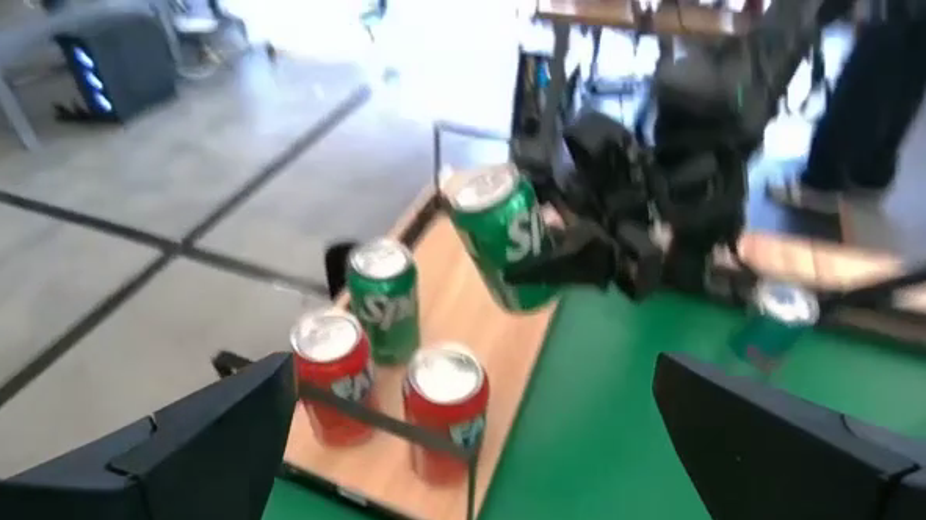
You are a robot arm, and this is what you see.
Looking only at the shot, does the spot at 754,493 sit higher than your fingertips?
No
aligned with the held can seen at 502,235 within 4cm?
No
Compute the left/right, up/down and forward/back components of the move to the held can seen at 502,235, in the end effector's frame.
Right: 4.4cm, down: 4.0cm and forward: 28.1cm
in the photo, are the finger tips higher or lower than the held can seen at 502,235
Lower
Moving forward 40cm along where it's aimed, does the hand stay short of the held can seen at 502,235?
No
